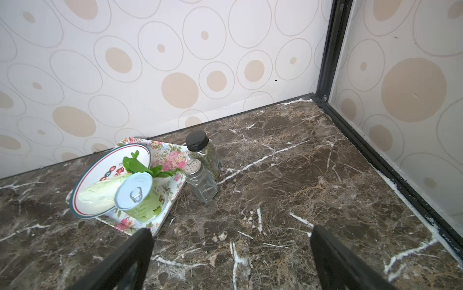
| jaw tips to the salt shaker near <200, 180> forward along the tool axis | 16.8 centimeters |
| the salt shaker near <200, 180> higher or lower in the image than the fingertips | Higher |
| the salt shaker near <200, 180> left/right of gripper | Left |
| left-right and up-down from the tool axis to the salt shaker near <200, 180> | Left: 5.2 centimeters, down: 9.8 centimeters |
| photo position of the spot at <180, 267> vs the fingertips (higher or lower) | Lower |
